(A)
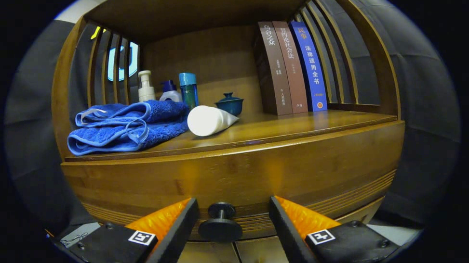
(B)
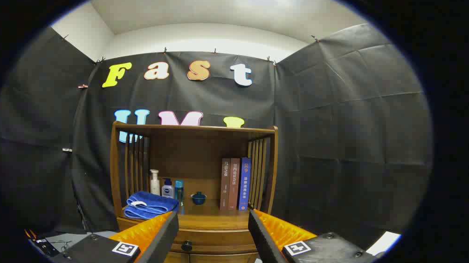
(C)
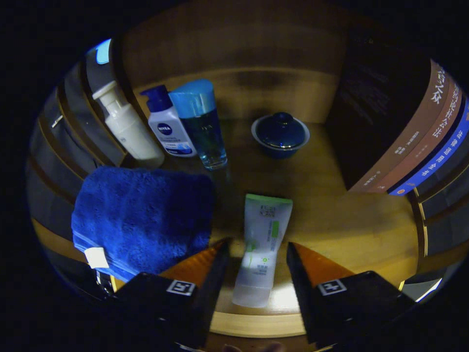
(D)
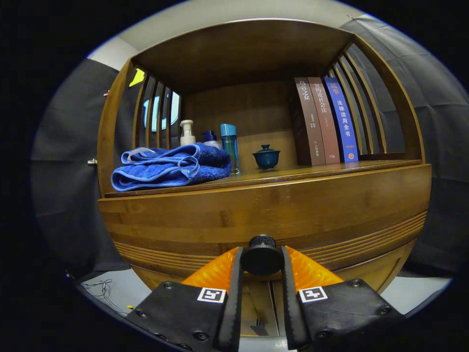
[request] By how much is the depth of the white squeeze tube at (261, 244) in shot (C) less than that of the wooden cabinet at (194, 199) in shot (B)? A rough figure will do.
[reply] 0.47 m
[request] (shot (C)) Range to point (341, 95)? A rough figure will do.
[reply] Around 0.18 m
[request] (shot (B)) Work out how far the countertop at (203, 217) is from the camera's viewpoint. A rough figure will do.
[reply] Around 0.48 m
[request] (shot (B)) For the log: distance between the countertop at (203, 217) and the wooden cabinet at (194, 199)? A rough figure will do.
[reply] Around 0.15 m
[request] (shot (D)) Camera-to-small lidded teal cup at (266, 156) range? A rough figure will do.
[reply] Around 0.39 m
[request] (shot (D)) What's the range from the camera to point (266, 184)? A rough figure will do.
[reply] Around 0.16 m
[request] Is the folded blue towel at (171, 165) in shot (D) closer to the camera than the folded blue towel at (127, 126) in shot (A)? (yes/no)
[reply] No
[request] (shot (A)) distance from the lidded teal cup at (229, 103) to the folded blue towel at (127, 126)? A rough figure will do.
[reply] Around 0.26 m
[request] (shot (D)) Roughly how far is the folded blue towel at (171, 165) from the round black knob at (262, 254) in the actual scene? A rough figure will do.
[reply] Around 0.16 m
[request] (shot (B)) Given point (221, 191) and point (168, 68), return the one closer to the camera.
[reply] Point (221, 191)
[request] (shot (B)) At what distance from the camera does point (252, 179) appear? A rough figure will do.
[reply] Around 0.64 m
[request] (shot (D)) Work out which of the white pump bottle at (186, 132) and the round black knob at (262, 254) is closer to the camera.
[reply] The round black knob
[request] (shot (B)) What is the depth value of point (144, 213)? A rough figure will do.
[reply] Around 0.38 m
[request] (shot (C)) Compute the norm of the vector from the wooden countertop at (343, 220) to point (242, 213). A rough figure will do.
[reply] Around 0.13 m
